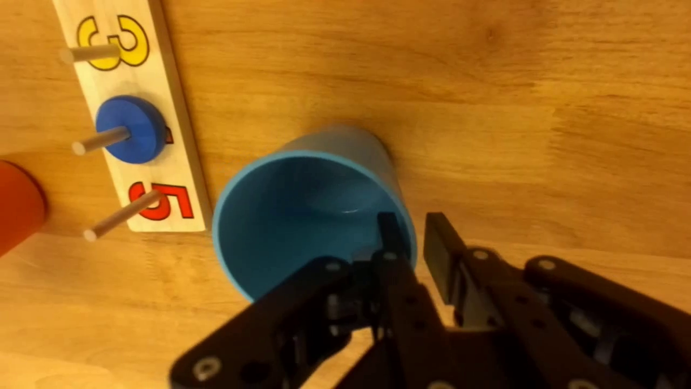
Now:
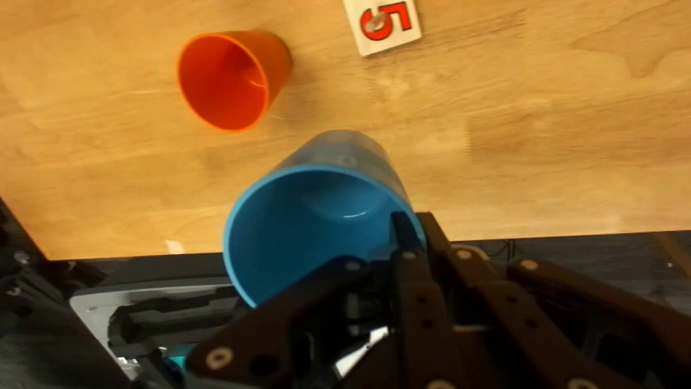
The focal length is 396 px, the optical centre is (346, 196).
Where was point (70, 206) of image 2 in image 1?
out of view
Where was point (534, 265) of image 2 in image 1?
on the gripper
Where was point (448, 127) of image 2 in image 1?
hidden
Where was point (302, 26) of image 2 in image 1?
[63, 171]
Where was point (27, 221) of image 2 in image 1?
out of view
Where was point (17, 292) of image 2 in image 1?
out of view
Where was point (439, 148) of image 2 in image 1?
hidden
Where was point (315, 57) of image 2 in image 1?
[80, 211]
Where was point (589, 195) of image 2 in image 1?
out of view
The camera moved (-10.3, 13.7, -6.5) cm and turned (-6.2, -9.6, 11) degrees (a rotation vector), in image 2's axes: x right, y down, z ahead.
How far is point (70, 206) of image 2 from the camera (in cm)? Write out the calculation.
Match in image 1: out of view, so can't triangulate
Depth by eye ≈ 55.6 cm
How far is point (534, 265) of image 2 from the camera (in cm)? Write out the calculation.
Match in image 1: it moves with the camera, so can't triangulate
Depth by eye ≈ 12.0 cm
